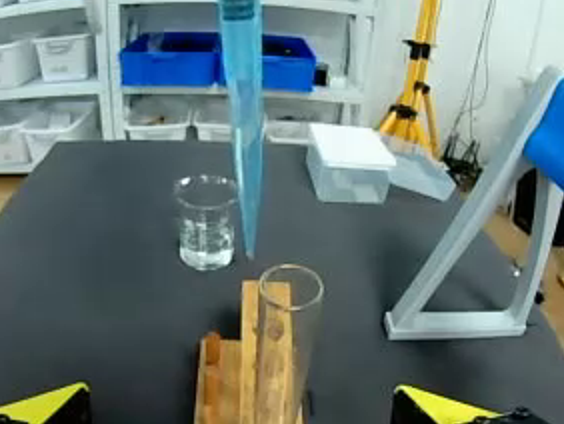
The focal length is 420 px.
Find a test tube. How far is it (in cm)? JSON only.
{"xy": [291, 291], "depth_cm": 13.5}
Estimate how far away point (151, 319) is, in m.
0.388
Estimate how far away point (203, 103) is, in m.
2.064
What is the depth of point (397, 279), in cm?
44.8
